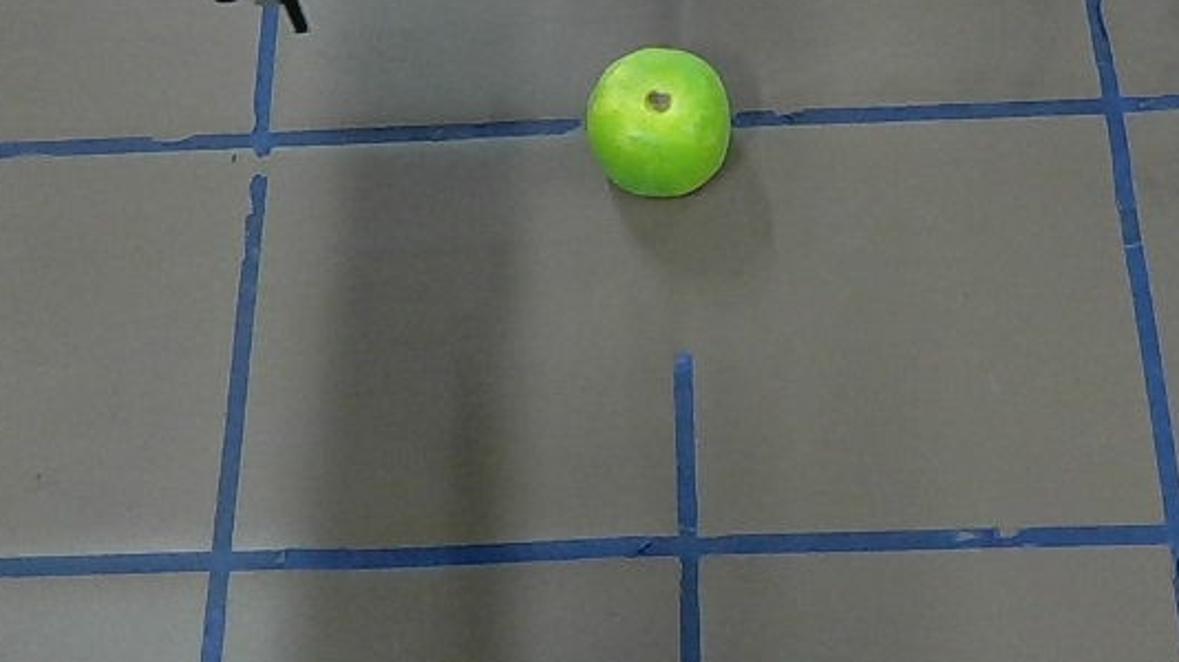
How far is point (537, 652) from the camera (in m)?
0.769
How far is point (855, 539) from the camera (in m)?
0.780
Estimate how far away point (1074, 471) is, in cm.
79.0
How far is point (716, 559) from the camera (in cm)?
77.9
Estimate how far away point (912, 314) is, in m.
0.828
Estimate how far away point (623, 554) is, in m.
0.784
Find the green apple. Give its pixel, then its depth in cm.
(659, 122), 81.8 cm
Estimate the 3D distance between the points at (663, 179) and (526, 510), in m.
0.188
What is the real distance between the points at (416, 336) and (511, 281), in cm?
6.0
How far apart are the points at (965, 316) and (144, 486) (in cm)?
44.5
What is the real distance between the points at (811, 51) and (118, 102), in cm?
40.8
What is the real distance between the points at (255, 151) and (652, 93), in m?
0.241
